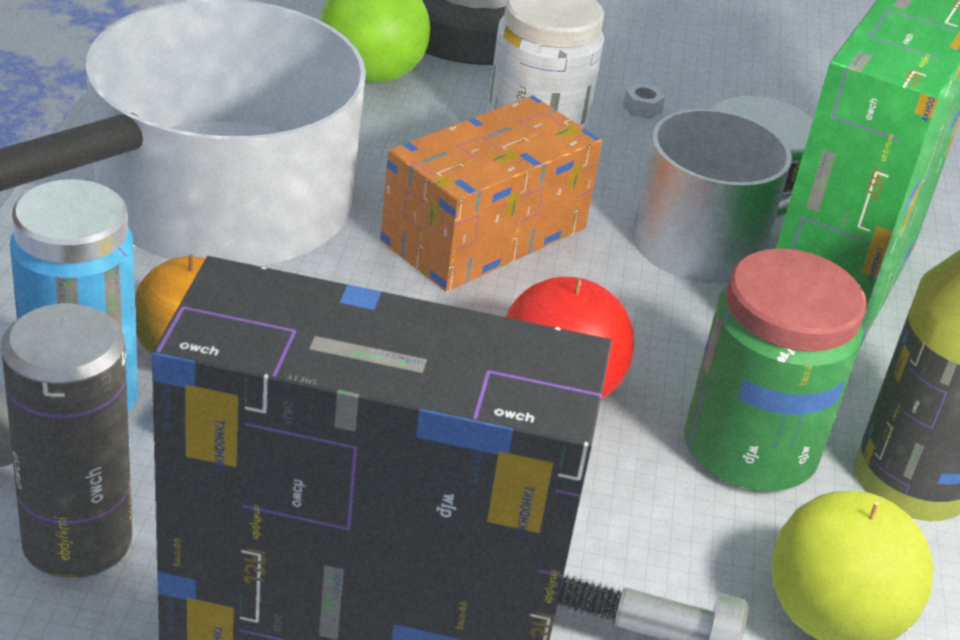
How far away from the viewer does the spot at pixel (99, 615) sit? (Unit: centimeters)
73.5
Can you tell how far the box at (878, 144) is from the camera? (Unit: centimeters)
83.8
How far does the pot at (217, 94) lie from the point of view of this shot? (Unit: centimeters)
106.0
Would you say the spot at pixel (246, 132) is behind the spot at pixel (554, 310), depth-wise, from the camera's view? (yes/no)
Yes
